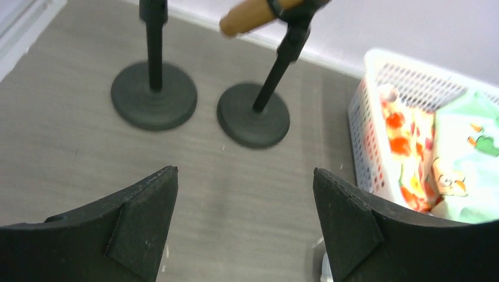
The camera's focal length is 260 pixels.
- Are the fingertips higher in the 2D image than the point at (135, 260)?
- Yep.
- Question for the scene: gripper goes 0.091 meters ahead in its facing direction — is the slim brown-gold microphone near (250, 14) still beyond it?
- yep
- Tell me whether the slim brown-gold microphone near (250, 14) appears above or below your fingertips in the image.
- The slim brown-gold microphone near (250, 14) appears above the fingertips in the image.
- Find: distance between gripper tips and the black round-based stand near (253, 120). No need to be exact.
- Close to 22 centimeters.
